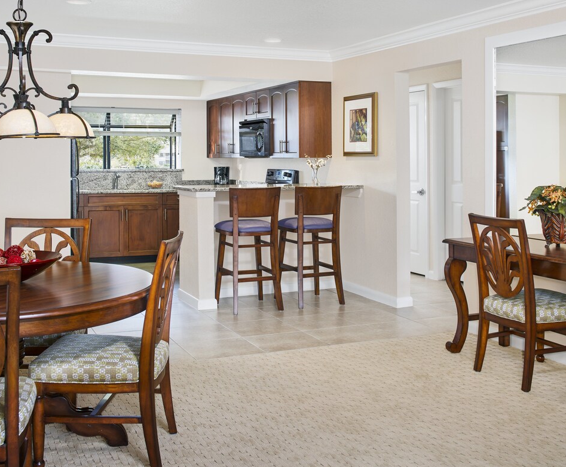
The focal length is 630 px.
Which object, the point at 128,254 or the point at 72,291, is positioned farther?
the point at 128,254

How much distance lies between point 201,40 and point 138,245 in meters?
3.19

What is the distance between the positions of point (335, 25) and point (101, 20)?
171 cm

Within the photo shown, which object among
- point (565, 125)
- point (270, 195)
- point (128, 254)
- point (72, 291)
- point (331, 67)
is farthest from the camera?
point (128, 254)

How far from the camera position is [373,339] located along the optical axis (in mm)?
4316

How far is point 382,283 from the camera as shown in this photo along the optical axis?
5.48m

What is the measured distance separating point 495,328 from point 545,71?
5.66 feet

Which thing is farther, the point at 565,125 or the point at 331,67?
the point at 331,67

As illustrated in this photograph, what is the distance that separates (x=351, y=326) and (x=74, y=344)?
2549mm

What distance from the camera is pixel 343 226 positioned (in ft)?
19.5

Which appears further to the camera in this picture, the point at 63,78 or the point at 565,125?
the point at 63,78

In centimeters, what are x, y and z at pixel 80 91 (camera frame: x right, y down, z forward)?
(-235, -165, 734)

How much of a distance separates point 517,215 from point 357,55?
7.46ft

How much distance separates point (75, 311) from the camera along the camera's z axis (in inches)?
83.6

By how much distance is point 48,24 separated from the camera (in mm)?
4667

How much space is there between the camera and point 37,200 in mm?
5227

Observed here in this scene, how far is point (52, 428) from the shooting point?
9.38 ft

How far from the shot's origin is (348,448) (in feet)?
8.70

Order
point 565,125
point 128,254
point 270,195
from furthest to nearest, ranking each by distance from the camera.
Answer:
point 128,254
point 270,195
point 565,125

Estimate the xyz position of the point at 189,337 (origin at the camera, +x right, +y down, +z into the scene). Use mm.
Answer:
(-650, 722, 4382)

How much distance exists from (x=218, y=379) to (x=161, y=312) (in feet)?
3.60

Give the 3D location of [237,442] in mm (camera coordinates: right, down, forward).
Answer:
(-194, 895, 2706)

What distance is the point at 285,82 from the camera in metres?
6.07
